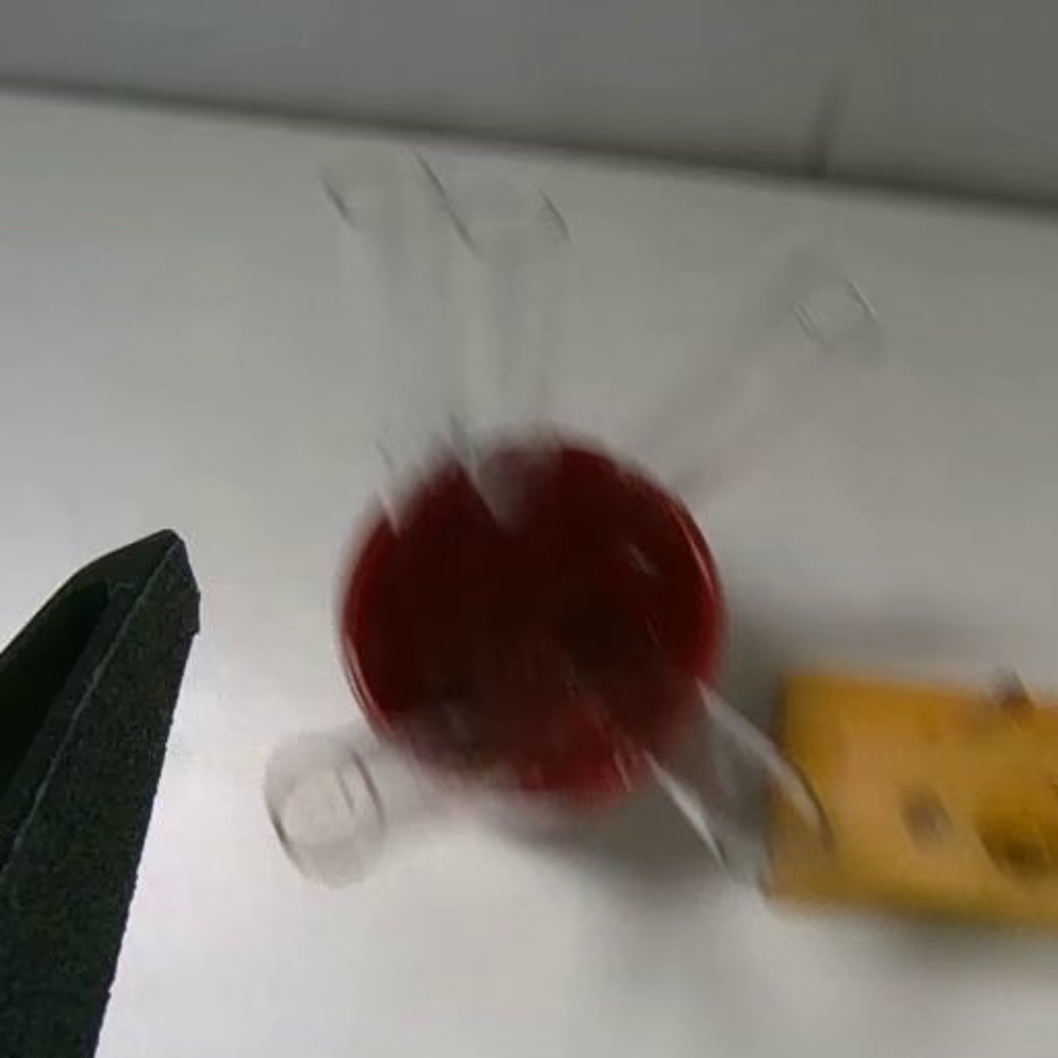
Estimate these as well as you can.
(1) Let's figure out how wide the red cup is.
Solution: 8.2 centimetres
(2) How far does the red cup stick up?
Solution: 8.8 centimetres
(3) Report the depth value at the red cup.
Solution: 32.7 centimetres
